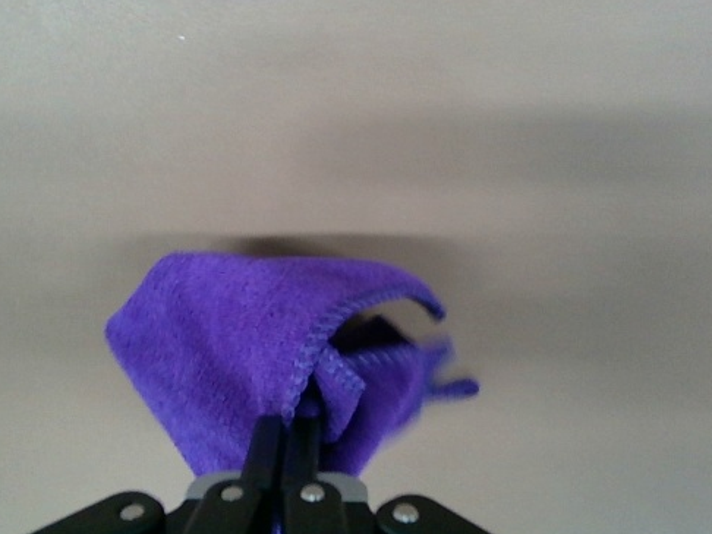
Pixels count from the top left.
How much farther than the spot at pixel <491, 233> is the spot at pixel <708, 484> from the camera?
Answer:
About 57 mm.
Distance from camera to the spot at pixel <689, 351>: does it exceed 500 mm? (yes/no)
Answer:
No.
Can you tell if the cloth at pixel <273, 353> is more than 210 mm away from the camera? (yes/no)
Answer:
No.
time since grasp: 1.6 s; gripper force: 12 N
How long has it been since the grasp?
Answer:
It has been 1.6 s since the grasp.
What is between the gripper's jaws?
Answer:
A purple cloth
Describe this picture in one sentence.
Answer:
A black gripper holds a crumpled purple cloth with stitched edges in front of a plain, pale surface.
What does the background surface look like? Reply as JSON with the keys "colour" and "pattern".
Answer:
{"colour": "beige-grey", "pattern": "plain"}
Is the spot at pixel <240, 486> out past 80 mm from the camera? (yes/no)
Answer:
Yes.
